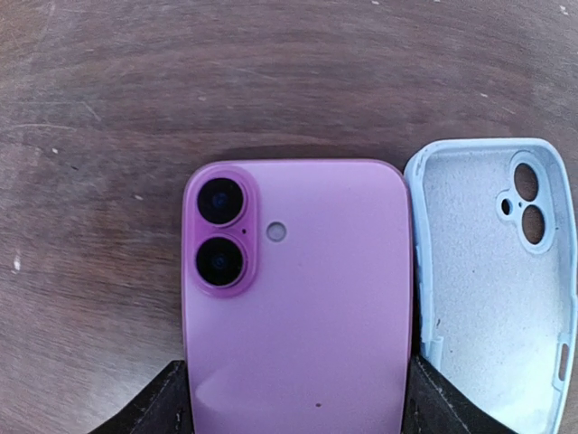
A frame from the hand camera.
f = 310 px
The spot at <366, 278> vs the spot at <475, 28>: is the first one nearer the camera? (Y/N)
Y

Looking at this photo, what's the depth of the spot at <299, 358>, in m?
0.08 meters

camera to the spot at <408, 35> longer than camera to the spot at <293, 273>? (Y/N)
Y

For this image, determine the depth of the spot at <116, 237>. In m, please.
0.10 meters

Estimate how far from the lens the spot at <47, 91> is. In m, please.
0.10 meters

